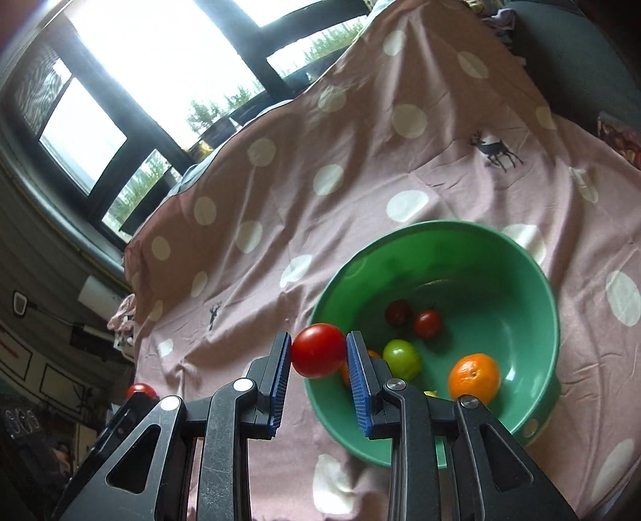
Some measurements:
Of the pair the spot at (261, 217) and the spot at (385, 452), the one farther out is the spot at (261, 217).
The segment joining the spot at (463, 102) and the spot at (294, 301) has a length of 17.6 inches.
The distance between the lens and the spot at (294, 301) is 12.8 inches.
The depth of the spot at (463, 102) is 11.9 inches.
The actual distance between the spot at (283, 89) and the spot at (223, 370) is close to 45.3 inches.
The spot at (385, 452) lies at a distance from the spot at (261, 217) of about 18.5 inches.
Looking through the camera, the spot at (283, 89) is about 35.4 inches away.
